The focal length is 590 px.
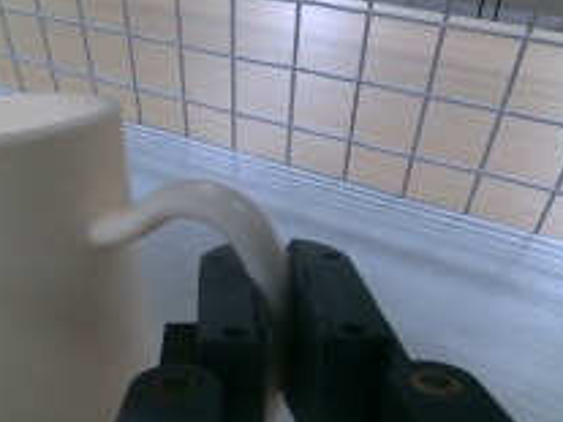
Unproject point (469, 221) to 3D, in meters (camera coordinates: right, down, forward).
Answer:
(0.071, 0.005, 0.236)

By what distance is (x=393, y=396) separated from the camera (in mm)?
70

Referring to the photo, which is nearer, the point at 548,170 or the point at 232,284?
the point at 232,284

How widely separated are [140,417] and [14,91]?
299 millimetres

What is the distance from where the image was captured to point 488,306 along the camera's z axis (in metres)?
0.204

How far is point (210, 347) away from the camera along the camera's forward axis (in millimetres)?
75

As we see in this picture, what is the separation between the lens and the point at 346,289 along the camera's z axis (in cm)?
8.8

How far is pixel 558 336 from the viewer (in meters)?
0.196

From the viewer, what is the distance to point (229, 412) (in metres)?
0.076

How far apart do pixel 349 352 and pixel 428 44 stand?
1.101ft

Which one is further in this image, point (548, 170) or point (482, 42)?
point (482, 42)

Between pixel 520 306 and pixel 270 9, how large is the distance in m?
0.281

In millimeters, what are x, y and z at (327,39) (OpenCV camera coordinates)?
(27, -106, 381)

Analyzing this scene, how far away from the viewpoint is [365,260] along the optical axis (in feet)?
0.716

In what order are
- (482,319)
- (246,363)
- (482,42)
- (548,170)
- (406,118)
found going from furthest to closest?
(482,42), (406,118), (548,170), (482,319), (246,363)

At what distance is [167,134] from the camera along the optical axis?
27.8cm

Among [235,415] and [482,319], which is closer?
[235,415]

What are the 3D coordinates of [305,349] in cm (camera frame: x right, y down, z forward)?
(0.3, 2.0, 8.5)

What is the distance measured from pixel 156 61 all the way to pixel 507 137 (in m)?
0.195

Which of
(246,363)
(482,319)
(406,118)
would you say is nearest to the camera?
(246,363)

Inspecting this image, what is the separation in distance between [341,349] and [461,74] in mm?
307

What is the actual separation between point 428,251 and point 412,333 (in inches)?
1.55

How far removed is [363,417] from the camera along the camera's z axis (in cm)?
7.7
